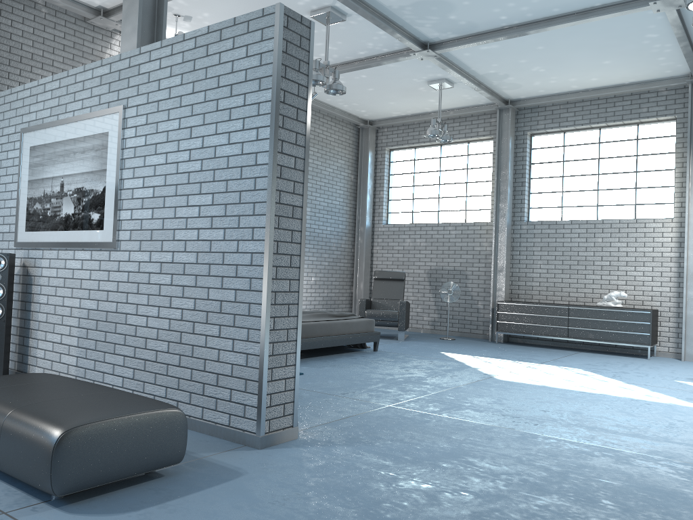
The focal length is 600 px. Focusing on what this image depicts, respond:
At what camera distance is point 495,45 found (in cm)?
768

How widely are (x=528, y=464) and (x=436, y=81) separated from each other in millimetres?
6962

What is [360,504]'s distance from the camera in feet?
8.43

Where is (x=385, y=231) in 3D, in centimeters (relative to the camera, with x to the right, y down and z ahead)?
(75, -55, 1158)

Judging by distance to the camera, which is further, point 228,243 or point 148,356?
point 148,356

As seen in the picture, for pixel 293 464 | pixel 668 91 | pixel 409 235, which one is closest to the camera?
pixel 293 464

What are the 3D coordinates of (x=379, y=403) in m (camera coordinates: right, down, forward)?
(0.26, 1.11, 4.67)

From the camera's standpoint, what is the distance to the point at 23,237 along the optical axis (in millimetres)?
4995

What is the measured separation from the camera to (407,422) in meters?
4.09

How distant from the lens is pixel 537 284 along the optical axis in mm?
9781

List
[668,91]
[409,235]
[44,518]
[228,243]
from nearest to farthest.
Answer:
[44,518], [228,243], [668,91], [409,235]

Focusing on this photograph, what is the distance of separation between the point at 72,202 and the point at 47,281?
0.70m

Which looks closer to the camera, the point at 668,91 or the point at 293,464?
the point at 293,464

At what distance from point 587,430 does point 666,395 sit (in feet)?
6.43

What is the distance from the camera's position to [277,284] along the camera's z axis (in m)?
3.41

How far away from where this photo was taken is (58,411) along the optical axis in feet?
8.48

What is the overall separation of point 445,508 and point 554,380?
155 inches

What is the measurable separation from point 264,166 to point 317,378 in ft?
9.17

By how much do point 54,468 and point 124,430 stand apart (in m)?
0.32

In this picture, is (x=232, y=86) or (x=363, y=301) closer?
(x=232, y=86)

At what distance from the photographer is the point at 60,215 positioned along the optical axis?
4.66 m

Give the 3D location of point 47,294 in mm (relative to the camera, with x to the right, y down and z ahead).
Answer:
(-2372, 276, 4754)

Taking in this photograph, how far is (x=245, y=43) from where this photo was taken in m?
3.54
